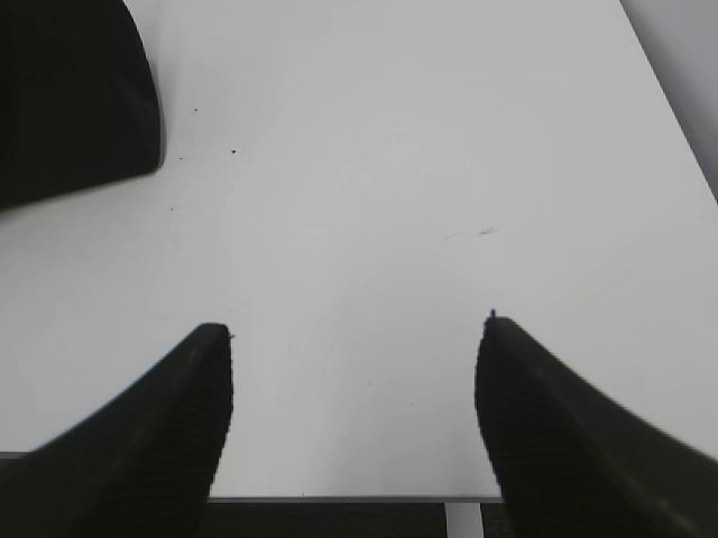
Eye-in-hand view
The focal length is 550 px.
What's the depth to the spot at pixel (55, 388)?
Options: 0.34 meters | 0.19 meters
0.34 meters
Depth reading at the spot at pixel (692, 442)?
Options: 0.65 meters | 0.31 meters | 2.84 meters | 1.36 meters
0.31 meters
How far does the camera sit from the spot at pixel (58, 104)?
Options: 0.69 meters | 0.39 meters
0.39 meters
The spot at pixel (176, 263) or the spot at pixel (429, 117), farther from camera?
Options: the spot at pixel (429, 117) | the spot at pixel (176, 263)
the spot at pixel (429, 117)
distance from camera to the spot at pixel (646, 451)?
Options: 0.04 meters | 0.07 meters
0.07 meters
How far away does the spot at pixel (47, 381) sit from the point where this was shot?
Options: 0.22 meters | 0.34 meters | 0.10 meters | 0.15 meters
0.34 meters
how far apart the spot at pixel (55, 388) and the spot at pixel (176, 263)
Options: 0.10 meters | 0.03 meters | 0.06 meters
0.10 meters
